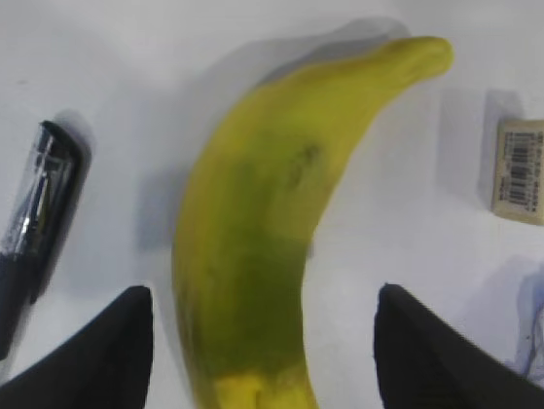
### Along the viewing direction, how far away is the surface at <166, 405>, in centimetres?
15.1 cm.

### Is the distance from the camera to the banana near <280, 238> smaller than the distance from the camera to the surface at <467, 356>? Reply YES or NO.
NO.

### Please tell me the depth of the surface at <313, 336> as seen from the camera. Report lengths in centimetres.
15.9 cm.

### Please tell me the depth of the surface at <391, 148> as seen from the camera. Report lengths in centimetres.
15.7 cm.

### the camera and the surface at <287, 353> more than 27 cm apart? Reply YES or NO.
NO.

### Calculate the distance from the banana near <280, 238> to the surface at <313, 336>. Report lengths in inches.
2.3 in.

